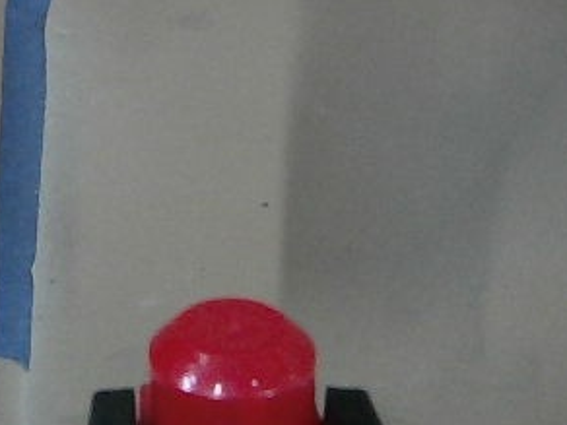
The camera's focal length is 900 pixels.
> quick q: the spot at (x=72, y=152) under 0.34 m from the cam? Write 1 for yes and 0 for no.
1
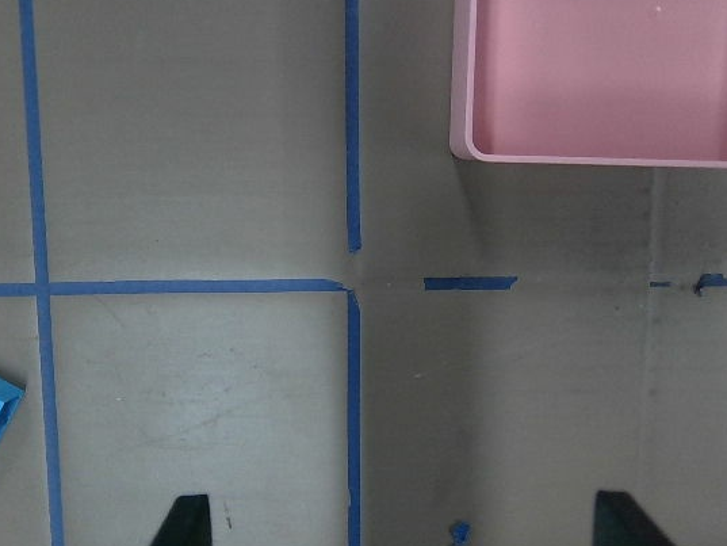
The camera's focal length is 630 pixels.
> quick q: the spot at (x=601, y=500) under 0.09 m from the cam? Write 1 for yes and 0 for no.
0
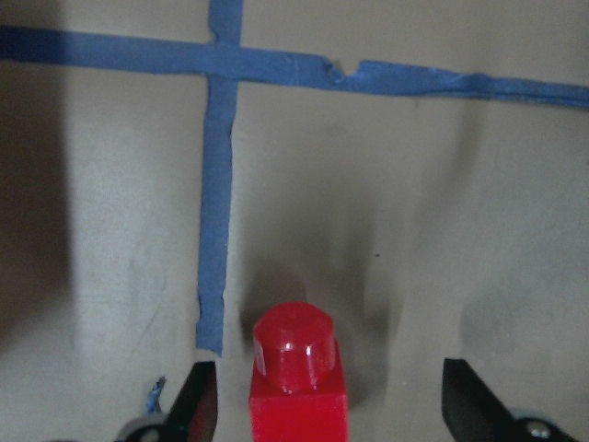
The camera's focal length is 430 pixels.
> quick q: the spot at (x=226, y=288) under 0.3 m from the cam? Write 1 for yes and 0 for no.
1
